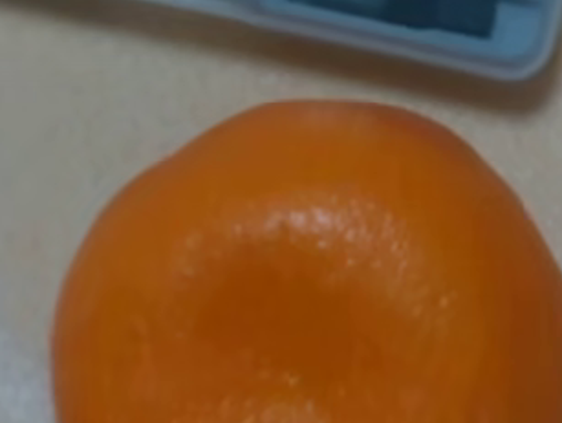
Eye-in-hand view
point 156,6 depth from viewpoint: 19.2cm.
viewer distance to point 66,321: 14.9cm.
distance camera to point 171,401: 14.0cm.
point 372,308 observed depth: 13.6cm.
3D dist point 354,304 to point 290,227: 1.2cm.
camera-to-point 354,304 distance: 13.6cm.
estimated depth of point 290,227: 13.8cm.
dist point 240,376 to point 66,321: 2.6cm.
